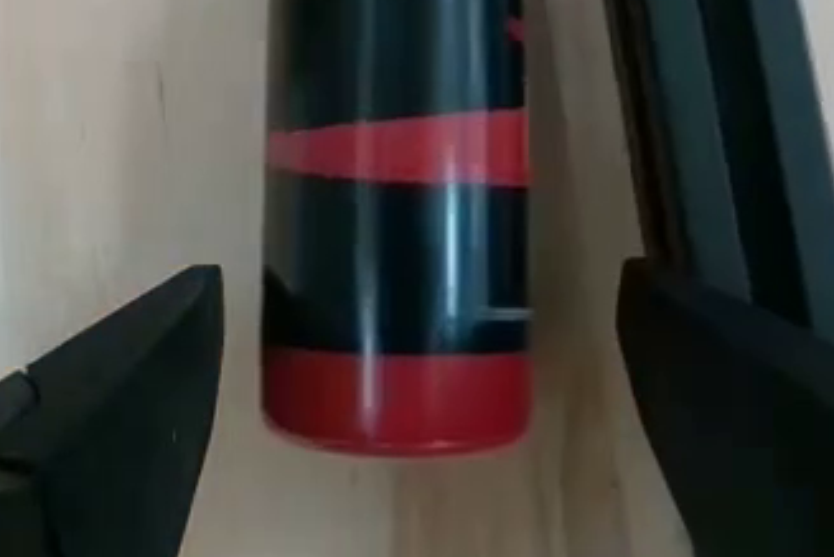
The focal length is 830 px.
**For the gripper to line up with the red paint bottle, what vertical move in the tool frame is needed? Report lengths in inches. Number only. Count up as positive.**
1.0

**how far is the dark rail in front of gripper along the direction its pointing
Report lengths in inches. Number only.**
0.4

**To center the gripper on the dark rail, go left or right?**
right

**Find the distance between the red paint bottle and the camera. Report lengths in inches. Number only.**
3.6

